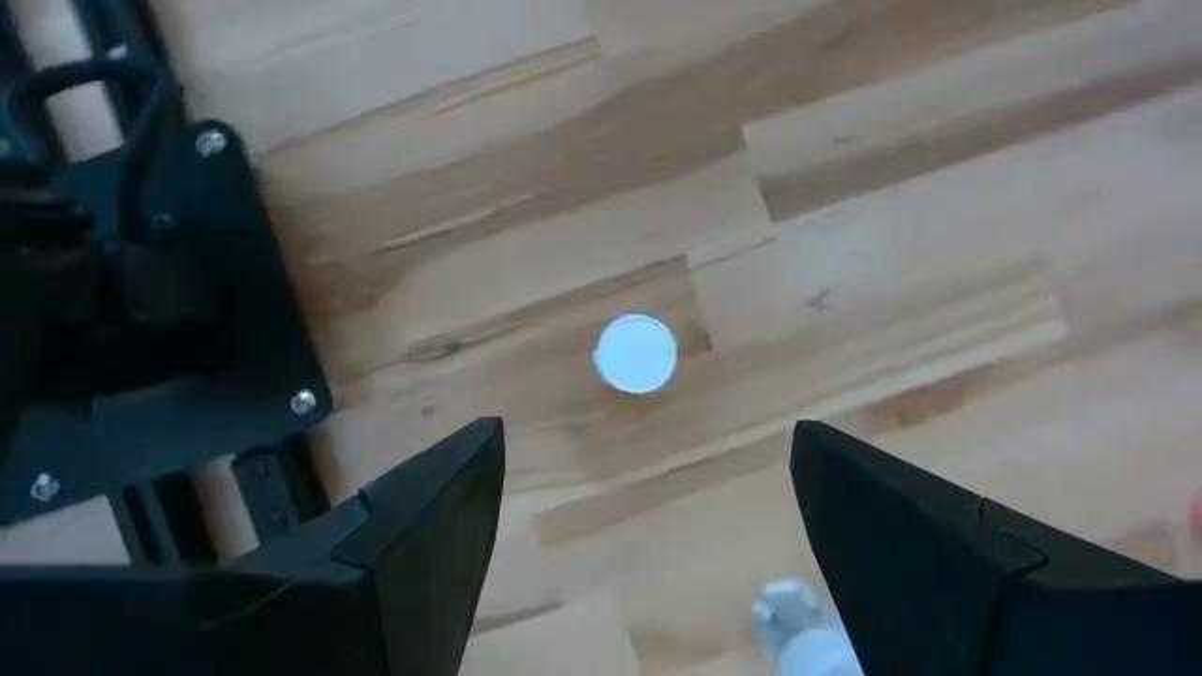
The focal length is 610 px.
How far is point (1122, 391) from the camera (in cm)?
27.0
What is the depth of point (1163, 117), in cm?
26.3
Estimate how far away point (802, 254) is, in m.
0.263
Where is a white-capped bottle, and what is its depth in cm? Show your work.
Location: (635, 353)
Endpoints: (592, 353), (678, 353)
Size in pixels = 678 - 592 = 86 px
Actual size ≈ 2.9 cm
Distance = focal length · actual size / size in pixels = 610 · 2.9 / 86 = 20.6 cm
